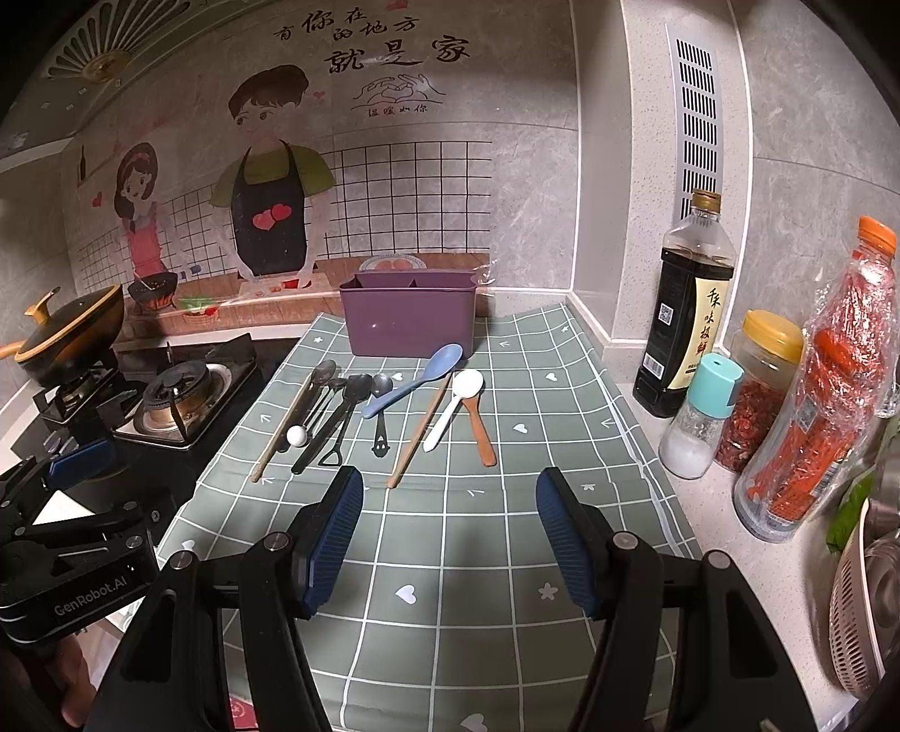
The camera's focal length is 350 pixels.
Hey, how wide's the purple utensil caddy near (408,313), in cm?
approximately 18.1cm

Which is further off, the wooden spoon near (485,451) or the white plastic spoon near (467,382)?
the white plastic spoon

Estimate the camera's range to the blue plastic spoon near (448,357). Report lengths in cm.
approximately 44.2cm

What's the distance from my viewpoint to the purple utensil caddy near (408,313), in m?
approximately 0.451m

